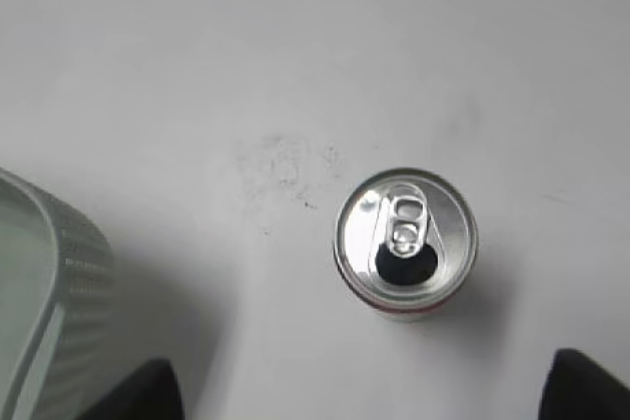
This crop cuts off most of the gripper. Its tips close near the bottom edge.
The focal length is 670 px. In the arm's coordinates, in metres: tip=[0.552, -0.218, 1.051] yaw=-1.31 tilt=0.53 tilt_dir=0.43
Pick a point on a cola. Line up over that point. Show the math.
Cola: at (404, 242)
Where the gripper would land: (401, 356)
Offset right in the image: about 0.005 m
Offset up in the image: about 0.047 m
Image right, in the arm's axes = (cos(yaw), sin(yaw)) = (cos(-1.31), sin(-1.31)) = (0.258, -0.966)
Image up, in the arm's axes = (-sin(yaw), cos(yaw)) = (0.966, 0.258)
Move = offset right * image right + offset up * image up = 0.005 * (0.258, -0.966) + 0.047 * (0.966, 0.258) = (0.047, 0.007) m
Goal = tip + move = (0.552, -0.218) + (0.047, 0.007) = (0.599, -0.211) m
Length of the move = sqrt(0.047^2 + 0.007^2) = 0.048 m
Lined up before the move (within 0.02 m)? 0.048 >= 0.02, so no
